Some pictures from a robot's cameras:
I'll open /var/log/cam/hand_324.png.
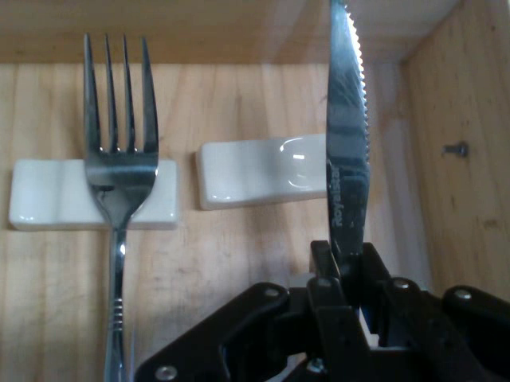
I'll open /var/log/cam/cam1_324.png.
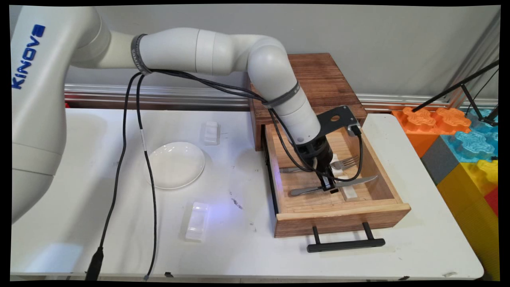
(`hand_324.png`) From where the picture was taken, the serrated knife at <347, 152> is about 17.1cm away.
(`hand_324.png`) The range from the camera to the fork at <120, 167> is 22.4cm.
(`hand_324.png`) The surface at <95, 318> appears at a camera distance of 22.8cm.
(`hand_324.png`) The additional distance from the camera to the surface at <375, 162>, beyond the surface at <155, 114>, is 3.9cm.
